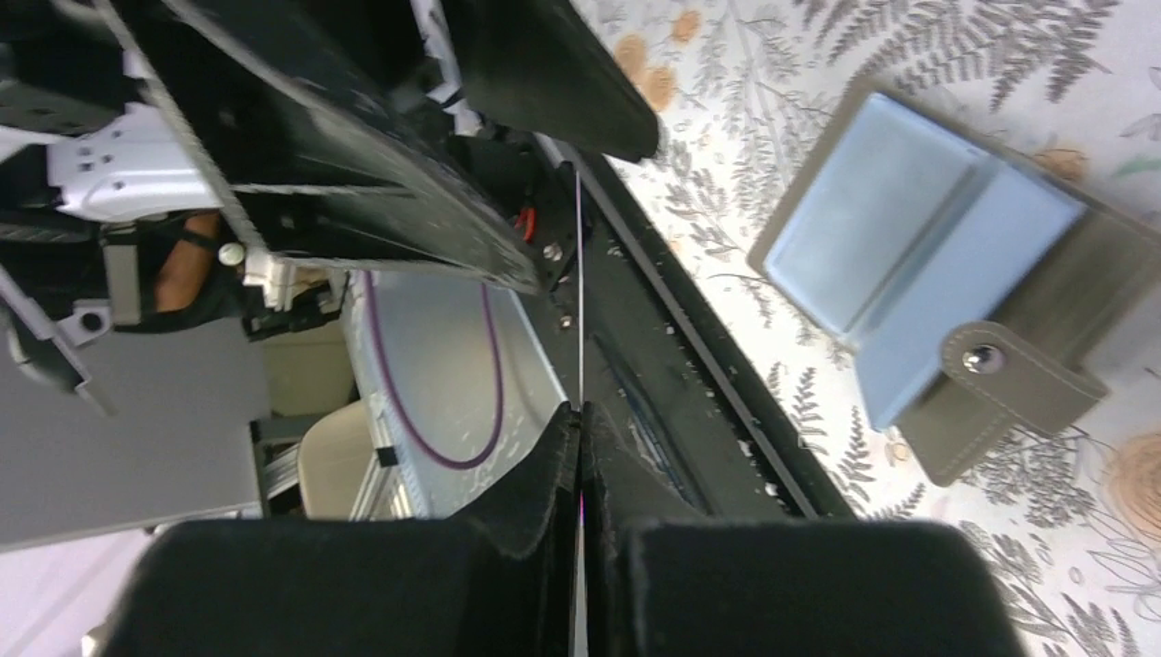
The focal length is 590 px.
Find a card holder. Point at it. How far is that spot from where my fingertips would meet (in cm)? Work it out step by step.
Where the fingertips would meet: at (582, 408), depth ≈ 14.9 cm
Card holder: at (957, 263), depth ≈ 20.5 cm
Forward = object depth - fingertip depth = 20.5 - 14.9 = 5.6 cm
Right of the fingertips ≈ 13.0 cm
Down from the fingertips ≈ -4.3 cm
Distance = √(forward² + right² + down²) = √(5.6² + 13.0² + (-4.3)²) = 14.8 cm
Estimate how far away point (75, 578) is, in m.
1.819
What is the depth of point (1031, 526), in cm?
22.4
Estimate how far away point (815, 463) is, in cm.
30.0
